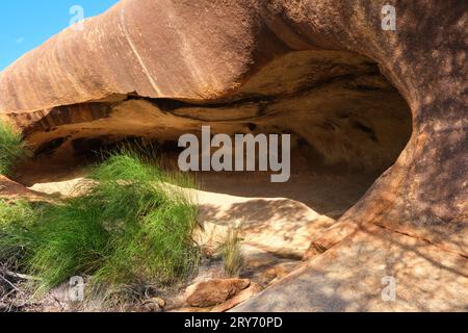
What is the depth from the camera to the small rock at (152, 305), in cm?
290.0
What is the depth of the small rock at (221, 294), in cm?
278.9
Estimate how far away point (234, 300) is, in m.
2.709
